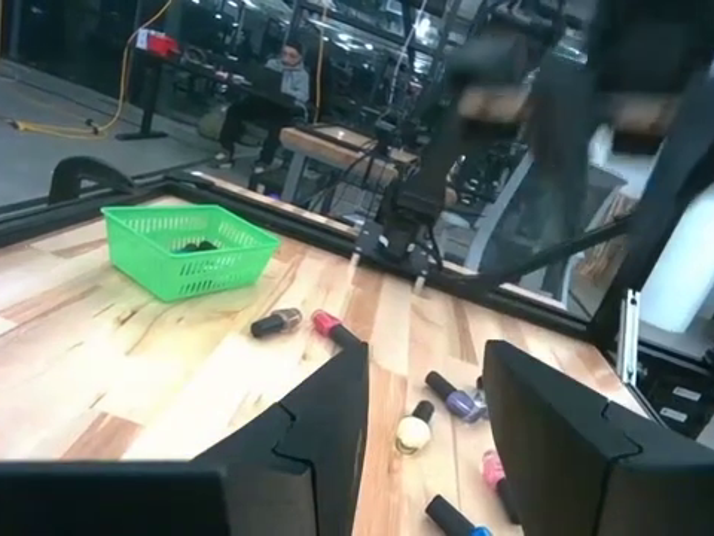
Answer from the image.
The left/right displacement of the dark cap at pixel 436,381 relative to the tool tip is 0.04 m to the right.
Projected onto the approach axis, the distance from the fingertips to the dark cap at pixel 436,381 comes to 0.31 m.
In this camera frame, the fingers aim at the dark cap at pixel 436,381 once they move down.
